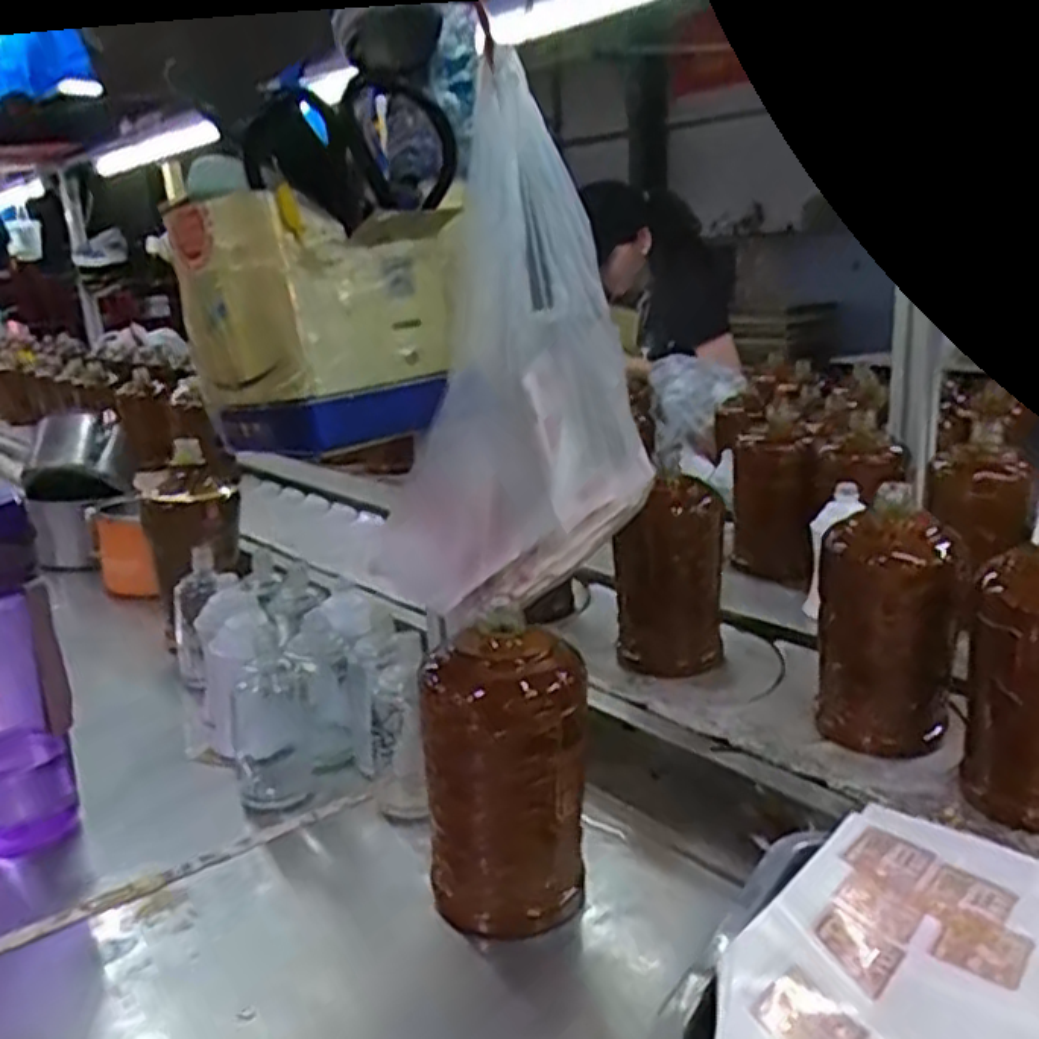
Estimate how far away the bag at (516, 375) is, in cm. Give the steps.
Opposite edges: (513, 48), (394, 591)
Real size ≈ 33.7 cm
Size in pixels = √((513 - 394)² + (591 - 48)²) = 556 px
Focal length ≈ 920 px
Distance = focal length × real size / size in pixels = 920 × 33.7 / 556 = 55.8 cm
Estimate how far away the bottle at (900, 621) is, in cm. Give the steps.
Opposite edges: (896, 482), (891, 760)
Real size ≈ 19.4 cm
Size in pixels = √((896 - 891)² + (760 - 482)²) = 278 px
Distance = focal length × real size / size in pixels = 920 × 19.4 / 278 = 64.2 cm
